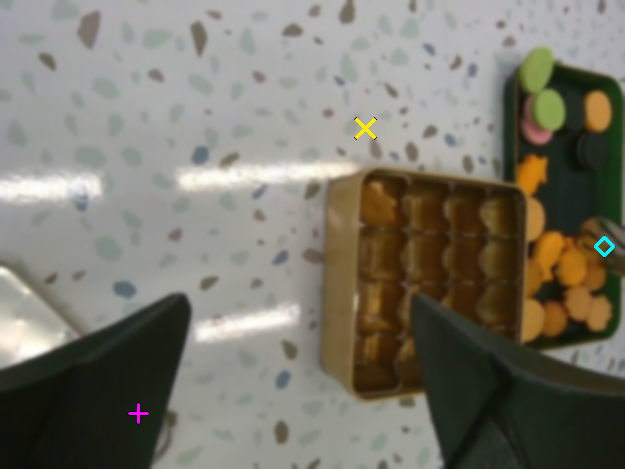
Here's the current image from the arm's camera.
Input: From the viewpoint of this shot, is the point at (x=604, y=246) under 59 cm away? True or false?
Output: true
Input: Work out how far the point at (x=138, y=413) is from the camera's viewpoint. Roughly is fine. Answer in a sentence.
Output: From the viewpoint of this photo, the point at (x=138, y=413) is 10 cm away.
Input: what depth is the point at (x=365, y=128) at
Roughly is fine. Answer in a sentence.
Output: In this image, the depth of the point at (x=365, y=128) is roughly 35 cm.
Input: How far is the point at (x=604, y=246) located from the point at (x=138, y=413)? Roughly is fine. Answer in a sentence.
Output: The actual distance between the point at (x=604, y=246) and the point at (x=138, y=413) is close to 48 cm.
